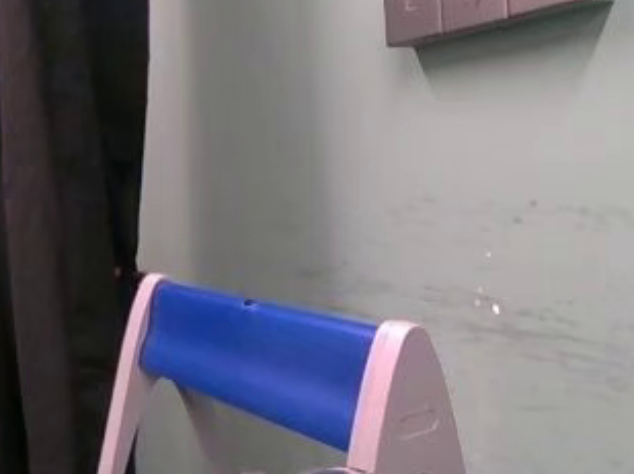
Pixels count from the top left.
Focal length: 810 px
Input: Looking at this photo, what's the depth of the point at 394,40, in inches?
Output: 35.4
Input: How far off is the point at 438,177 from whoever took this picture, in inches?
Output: 35.9
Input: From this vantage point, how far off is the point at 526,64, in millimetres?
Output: 803
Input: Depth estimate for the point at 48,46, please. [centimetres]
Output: 96.5
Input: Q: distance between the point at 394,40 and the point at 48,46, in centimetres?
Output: 41.6
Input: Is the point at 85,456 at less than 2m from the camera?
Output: Yep
